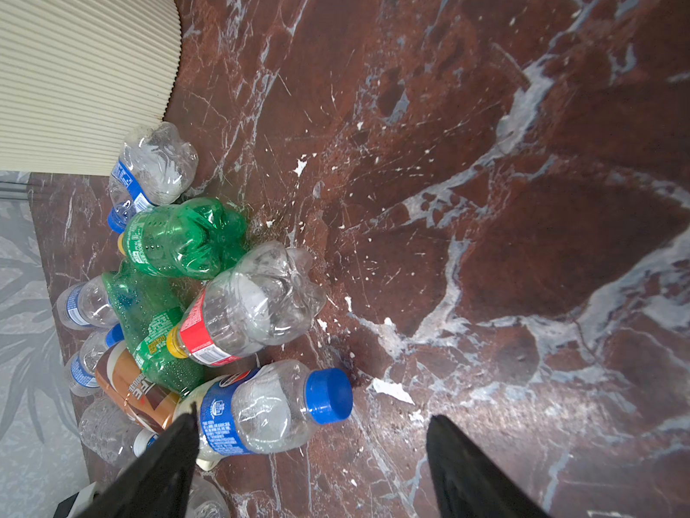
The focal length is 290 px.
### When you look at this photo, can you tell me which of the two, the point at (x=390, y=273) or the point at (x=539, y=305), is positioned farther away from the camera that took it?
the point at (x=390, y=273)

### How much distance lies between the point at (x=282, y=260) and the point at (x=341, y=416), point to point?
9.7 cm

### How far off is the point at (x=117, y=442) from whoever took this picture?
29.4 cm

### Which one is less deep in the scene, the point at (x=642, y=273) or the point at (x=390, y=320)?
the point at (x=642, y=273)

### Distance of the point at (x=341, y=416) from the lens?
18.0 cm

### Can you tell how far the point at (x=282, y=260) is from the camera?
18.0 cm

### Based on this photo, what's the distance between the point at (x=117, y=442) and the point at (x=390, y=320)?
33.8 cm

